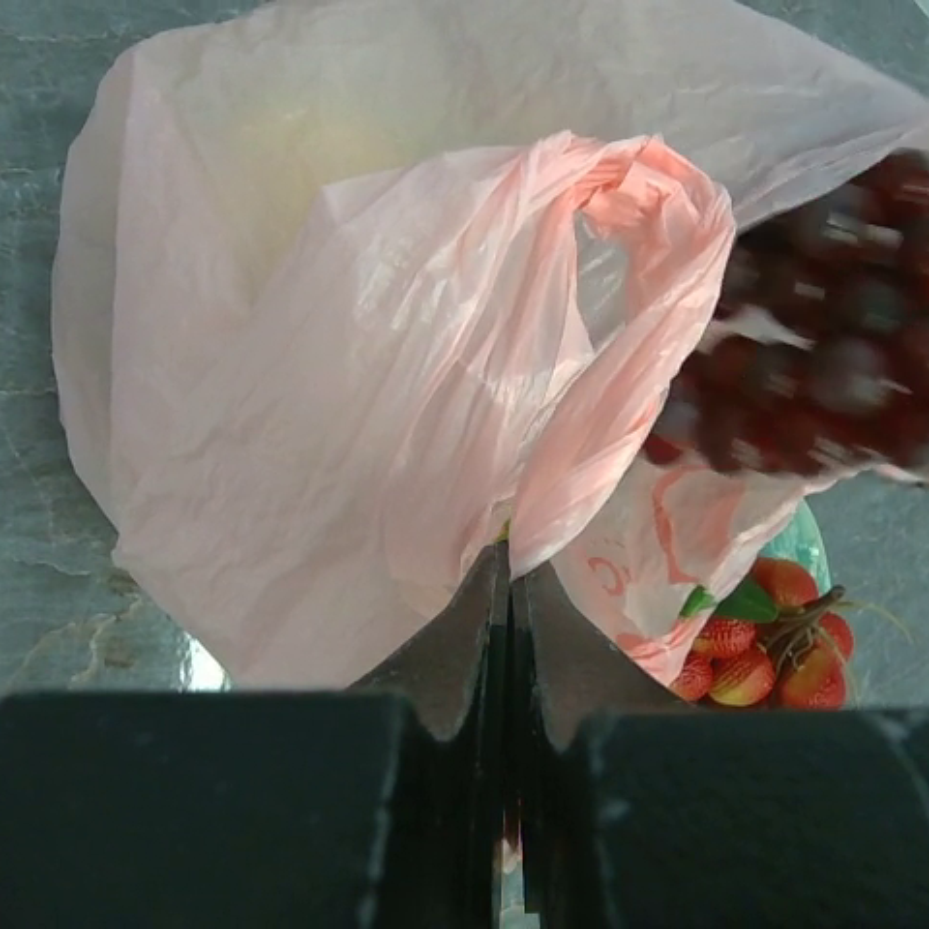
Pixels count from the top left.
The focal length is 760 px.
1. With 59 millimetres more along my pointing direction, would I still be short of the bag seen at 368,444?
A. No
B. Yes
A
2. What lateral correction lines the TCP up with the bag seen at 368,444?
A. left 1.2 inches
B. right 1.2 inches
A
